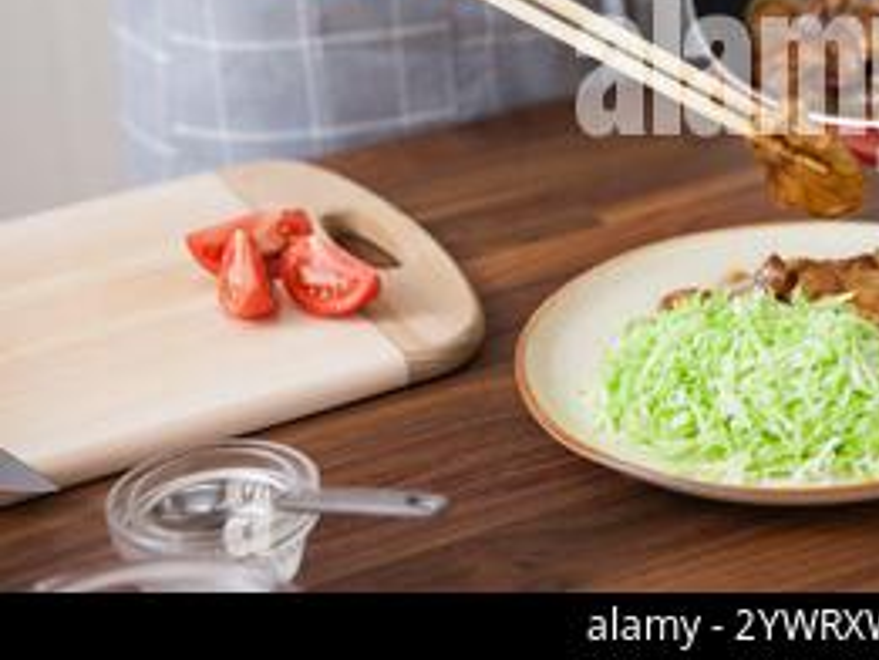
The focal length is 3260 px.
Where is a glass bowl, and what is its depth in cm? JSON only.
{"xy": [234, 496], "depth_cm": 123.5}
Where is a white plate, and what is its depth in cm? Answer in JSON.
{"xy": [725, 250], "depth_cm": 141.4}
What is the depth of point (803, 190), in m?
1.37
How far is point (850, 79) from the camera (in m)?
1.47
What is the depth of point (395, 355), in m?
1.34
